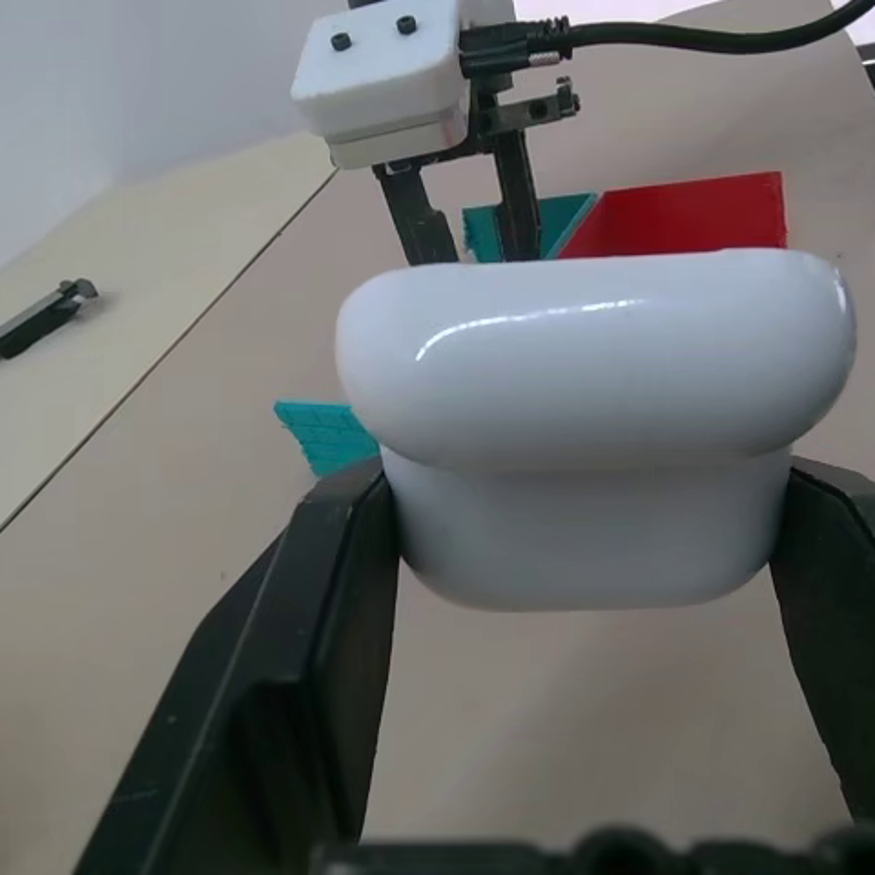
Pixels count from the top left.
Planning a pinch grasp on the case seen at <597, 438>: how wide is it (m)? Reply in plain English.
From the image, the width of the case seen at <597, 438> is estimated at 0.044 meters.
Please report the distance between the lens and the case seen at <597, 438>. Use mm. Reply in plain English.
The camera is separated from the case seen at <597, 438> by 70 millimeters.
